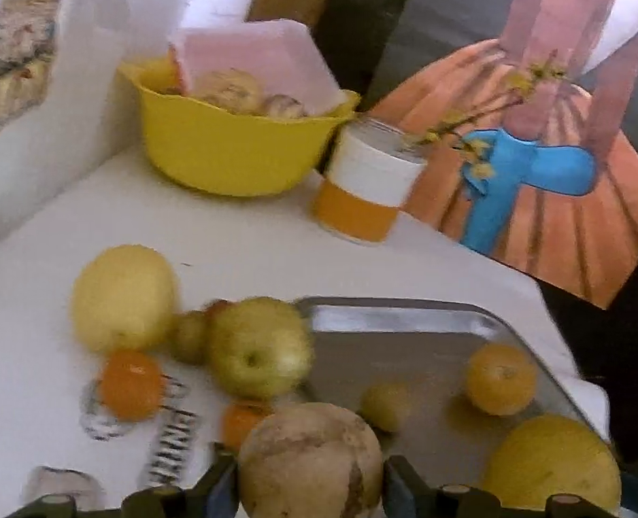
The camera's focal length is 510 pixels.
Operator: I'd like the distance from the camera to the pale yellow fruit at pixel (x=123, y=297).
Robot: 0.221 m
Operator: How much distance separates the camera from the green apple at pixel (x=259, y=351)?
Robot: 0.221 m
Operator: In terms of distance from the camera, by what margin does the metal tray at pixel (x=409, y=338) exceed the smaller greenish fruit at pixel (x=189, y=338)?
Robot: 0.106 m
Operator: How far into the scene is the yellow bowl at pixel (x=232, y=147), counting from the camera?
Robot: 0.392 m
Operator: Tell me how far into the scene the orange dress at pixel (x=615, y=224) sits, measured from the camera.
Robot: 0.802 m
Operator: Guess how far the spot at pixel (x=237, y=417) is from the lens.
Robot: 0.212 m
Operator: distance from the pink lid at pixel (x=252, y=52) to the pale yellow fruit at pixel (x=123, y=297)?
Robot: 0.288 m
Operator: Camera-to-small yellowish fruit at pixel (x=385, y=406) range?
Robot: 0.257 m
